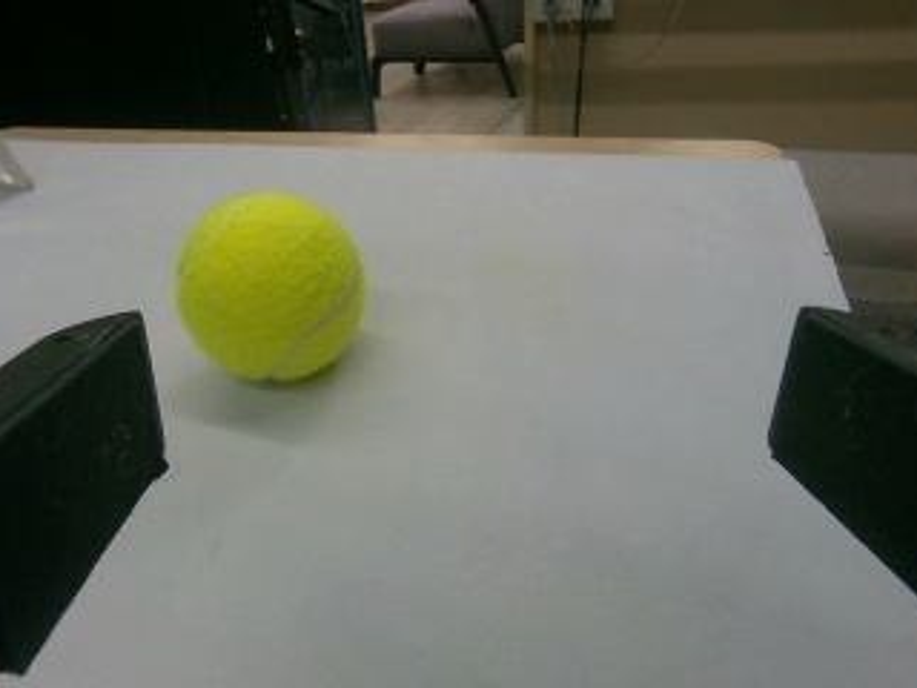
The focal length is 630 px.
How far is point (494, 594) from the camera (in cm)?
15.0
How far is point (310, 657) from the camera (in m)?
0.14
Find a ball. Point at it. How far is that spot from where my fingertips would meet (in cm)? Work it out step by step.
Where the fingertips would meet: pixel (469, 379), depth ≈ 11.2 cm
Ball: pixel (273, 288), depth ≈ 19.2 cm
Forward = object depth − fingertip depth = 19.2 − 11.2 = 8.0 cm
Right of the fingertips ≈ -5.4 cm
Down from the fingertips ≈ -2.4 cm
Total distance = √(forward² + right² + down²) = √(8.0² + (-5.4)² + (-2.4)²) = 9.9 cm
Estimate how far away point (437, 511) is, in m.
0.17
